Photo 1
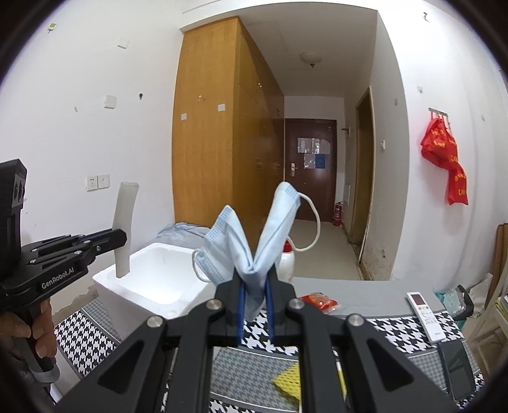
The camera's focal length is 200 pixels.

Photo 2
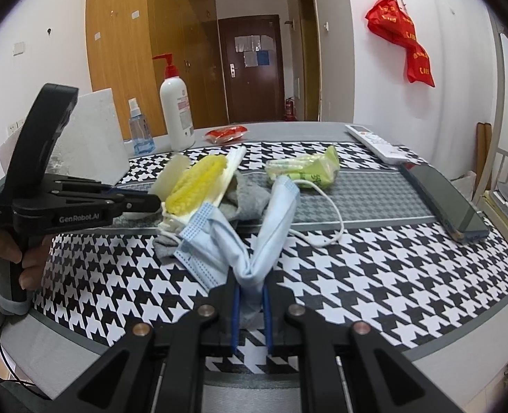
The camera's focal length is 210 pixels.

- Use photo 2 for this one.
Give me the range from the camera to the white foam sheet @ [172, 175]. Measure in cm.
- 20.2 cm
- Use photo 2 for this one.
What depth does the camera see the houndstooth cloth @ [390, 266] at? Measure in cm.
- 13.9 cm
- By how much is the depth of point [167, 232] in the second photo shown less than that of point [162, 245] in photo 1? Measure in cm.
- 20.6 cm
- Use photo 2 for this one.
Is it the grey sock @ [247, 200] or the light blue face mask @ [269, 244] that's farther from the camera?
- the grey sock
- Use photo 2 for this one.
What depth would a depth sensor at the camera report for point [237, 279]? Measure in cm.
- 9.8 cm
